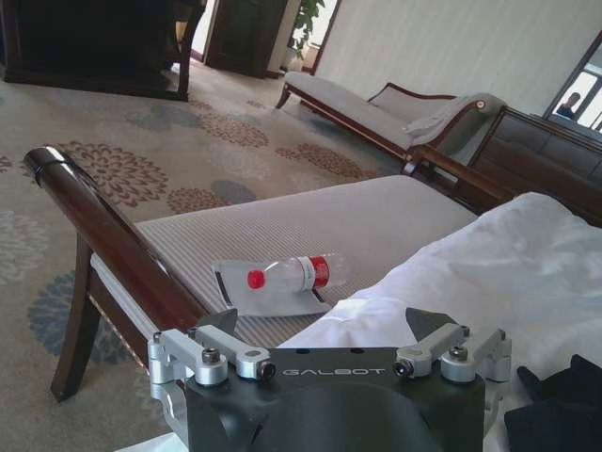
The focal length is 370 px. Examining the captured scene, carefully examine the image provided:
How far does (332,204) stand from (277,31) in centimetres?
397.4

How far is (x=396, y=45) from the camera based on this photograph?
356.5 cm

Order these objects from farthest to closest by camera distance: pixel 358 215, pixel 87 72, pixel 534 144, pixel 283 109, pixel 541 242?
pixel 283 109 → pixel 534 144 → pixel 87 72 → pixel 358 215 → pixel 541 242

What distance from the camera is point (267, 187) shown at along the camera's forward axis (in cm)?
209.4

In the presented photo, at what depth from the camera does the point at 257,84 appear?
13.950ft

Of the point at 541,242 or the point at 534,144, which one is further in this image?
the point at 534,144

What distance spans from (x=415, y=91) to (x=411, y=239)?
2.881 meters

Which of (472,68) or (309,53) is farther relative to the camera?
(309,53)

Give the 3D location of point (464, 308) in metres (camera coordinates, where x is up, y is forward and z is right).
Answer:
(-0.097, 0.459, 0.202)

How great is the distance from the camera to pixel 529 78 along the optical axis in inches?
117.72

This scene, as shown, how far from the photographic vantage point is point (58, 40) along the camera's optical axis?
2.152 m

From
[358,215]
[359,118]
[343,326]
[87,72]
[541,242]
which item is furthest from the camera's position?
[359,118]

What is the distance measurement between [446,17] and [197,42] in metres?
2.581

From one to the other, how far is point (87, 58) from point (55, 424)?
2316 mm

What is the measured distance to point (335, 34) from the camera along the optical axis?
3906mm

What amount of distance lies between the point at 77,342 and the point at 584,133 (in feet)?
11.441

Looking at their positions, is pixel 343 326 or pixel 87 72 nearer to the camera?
pixel 343 326

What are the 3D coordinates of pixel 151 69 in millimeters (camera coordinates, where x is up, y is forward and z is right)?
(1202, 2755, -1116)

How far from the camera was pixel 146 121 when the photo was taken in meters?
2.241

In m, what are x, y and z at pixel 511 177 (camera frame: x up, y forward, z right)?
(0.399, 2.786, 1.584)

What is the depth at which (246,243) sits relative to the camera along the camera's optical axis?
0.785m

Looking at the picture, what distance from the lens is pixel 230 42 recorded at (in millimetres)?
4106

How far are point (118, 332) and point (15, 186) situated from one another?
104.1cm
